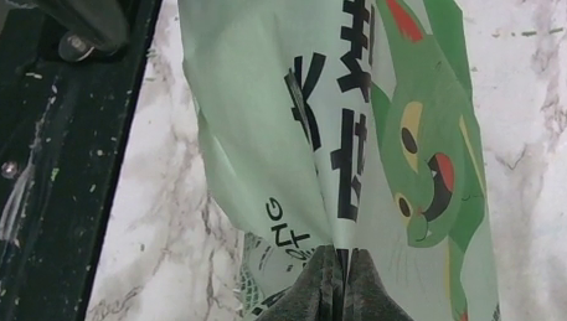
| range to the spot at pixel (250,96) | 14.9cm. |
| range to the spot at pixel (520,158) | 29.2cm. |
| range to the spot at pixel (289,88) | 14.0cm. |
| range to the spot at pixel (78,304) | 34.9cm. |
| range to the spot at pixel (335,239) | 11.7cm. |
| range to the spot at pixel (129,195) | 36.6cm. |
